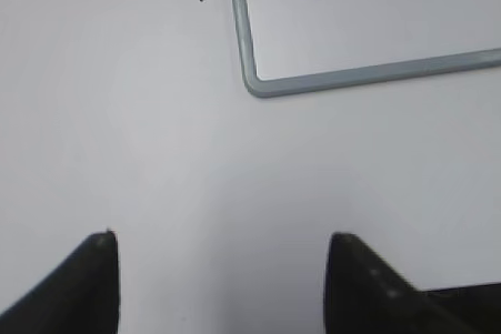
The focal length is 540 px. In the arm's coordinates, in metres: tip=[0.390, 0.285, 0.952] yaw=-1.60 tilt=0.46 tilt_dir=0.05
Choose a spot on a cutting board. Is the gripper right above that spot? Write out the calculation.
Cutting board: pixel (298, 81)
Where the gripper would land: (230, 220)
Offset right in the picture: about 0.039 m
Offset up in the picture: about 0.080 m
Picture right, in the arm's axes = (cos(yaw), sin(yaw)) = (cos(-1.60), sin(-1.60)) = (-0.029, -1.000)
Picture up, in the arm's axes = (-sin(yaw), cos(yaw)) = (1.000, -0.029)
Move = offset right * picture right + offset up * picture up = 0.039 * (-0.029, -1.000) + 0.080 * (1.000, -0.029) = (0.079, -0.041) m
Goal = tip + move = (0.390, 0.285) + (0.079, -0.041) = (0.469, 0.244) m
Length of the move = sqrt(0.079^2 + (-0.041)^2) = 0.089 m
Lined up (within 0.02 m)? 0.089 >= 0.02, so no
